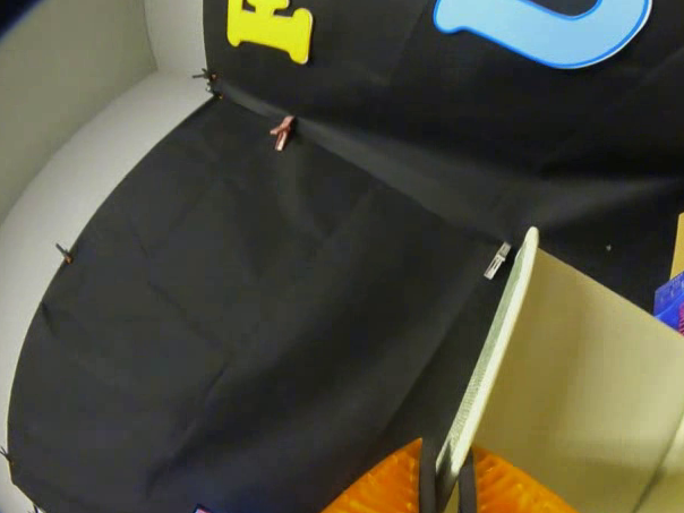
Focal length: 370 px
camera depth of the surface at (676, 288): 0.395 meters.
the surface at (584, 39) range from camera: 0.395 meters.
farther target (the surface at (387, 139), the surface at (297, 134)): The surface at (297, 134).
3D distance between the surface at (387, 139) and the surface at (297, 134): 0.312 meters.
viewer distance to the surface at (469, 301): 0.824 meters.
